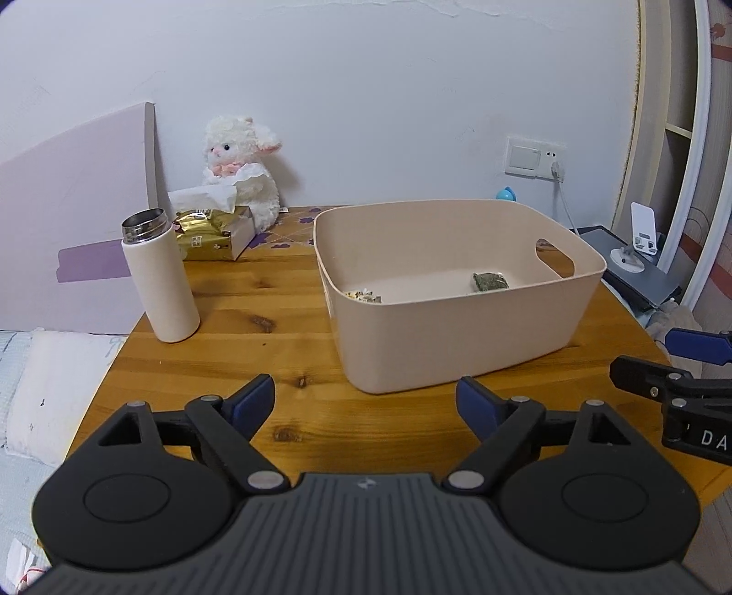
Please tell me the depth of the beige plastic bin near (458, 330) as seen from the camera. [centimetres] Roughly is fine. 26 cm
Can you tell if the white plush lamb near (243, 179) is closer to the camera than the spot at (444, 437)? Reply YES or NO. NO
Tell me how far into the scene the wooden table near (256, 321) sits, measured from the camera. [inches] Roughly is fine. 16 in
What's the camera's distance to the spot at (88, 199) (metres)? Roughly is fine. 0.56 m
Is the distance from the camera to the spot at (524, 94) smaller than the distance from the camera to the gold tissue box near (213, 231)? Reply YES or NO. NO
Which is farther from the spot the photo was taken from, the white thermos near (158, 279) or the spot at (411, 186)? the spot at (411, 186)
